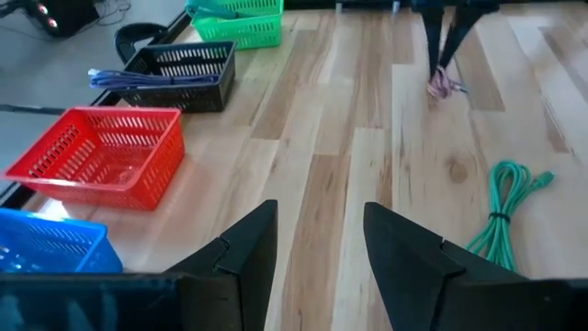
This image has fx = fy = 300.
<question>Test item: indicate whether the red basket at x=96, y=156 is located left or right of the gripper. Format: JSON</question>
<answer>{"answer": "left"}</answer>
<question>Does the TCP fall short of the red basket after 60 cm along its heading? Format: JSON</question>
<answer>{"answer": false}</answer>
